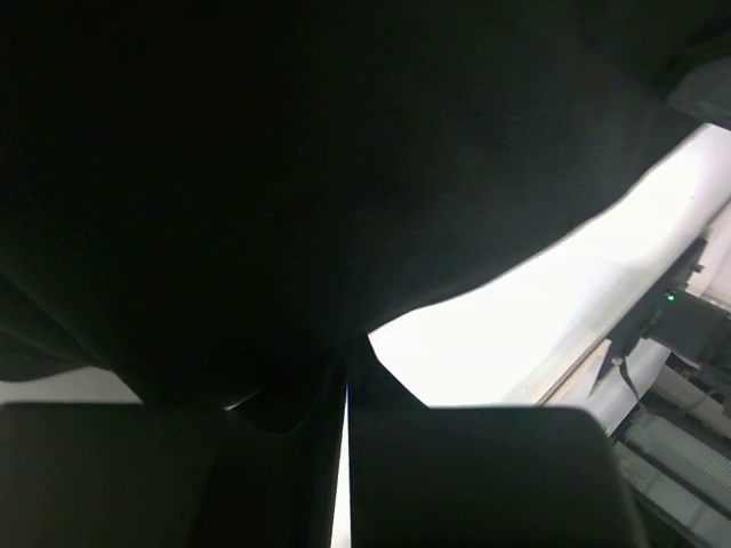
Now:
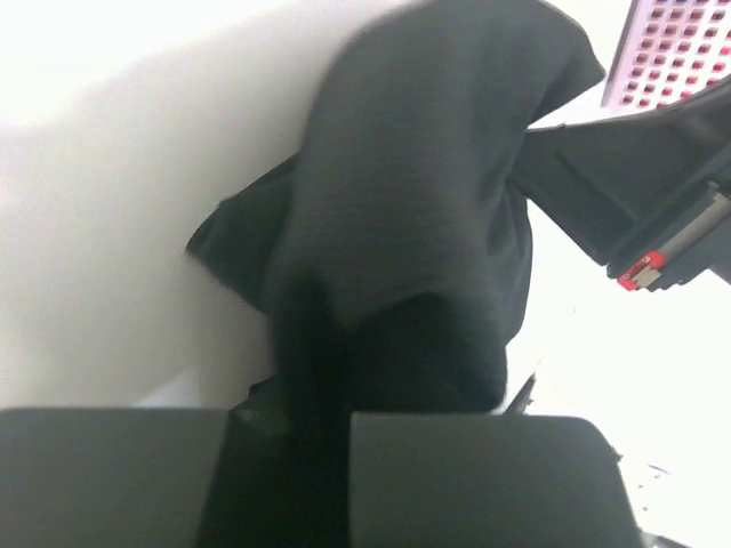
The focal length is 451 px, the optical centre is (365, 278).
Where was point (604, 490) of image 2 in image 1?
on the gripper
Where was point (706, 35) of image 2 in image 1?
out of view
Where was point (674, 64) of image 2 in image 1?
out of view
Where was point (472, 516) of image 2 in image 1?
on the gripper
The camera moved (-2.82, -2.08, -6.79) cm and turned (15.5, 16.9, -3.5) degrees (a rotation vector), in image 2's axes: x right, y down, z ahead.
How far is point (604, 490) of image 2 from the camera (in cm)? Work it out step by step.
In image 1: it moves with the camera, so can't triangulate
Depth by eye ≈ 3.1 cm
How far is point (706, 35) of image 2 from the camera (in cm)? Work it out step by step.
In image 1: out of view, so can't triangulate
Depth by eye ≈ 32.2 cm
